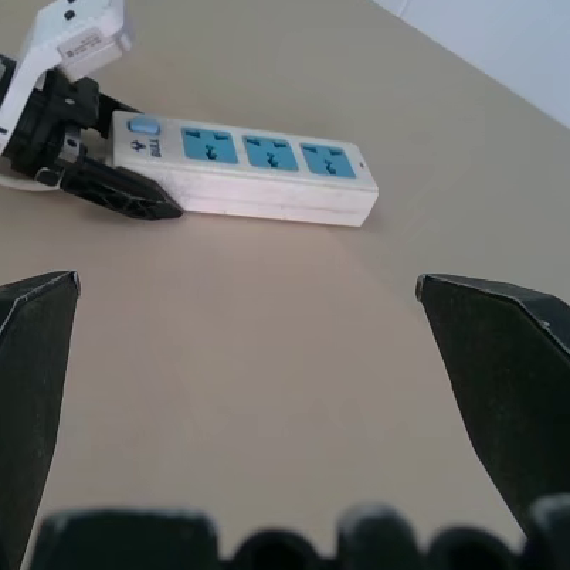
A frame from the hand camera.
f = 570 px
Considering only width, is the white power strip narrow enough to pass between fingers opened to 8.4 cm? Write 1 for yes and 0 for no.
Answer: 1
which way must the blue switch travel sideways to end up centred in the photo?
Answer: Right.
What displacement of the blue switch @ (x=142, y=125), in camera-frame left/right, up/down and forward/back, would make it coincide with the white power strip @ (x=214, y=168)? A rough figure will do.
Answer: Right: 4 cm, down: 3 cm, back: 1 cm.
